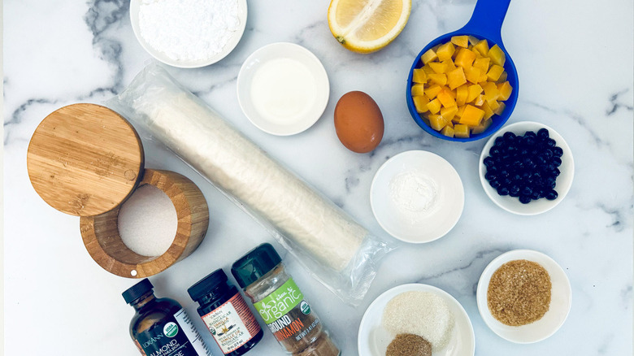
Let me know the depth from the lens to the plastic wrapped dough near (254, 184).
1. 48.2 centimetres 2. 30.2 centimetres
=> 1
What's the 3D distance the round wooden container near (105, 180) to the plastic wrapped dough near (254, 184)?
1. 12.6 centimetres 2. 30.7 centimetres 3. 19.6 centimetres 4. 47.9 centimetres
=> 1
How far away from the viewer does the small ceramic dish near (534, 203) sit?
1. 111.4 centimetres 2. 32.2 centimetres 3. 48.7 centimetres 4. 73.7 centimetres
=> 3
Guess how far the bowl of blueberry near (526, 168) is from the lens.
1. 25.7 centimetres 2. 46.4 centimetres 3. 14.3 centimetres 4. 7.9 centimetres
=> 2
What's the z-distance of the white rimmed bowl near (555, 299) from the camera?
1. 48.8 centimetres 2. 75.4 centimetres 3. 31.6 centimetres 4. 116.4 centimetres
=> 1
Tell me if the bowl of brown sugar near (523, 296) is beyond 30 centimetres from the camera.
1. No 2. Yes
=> 2
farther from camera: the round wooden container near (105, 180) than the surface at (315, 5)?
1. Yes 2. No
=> 2
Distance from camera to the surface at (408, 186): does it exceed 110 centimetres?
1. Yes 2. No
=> 2
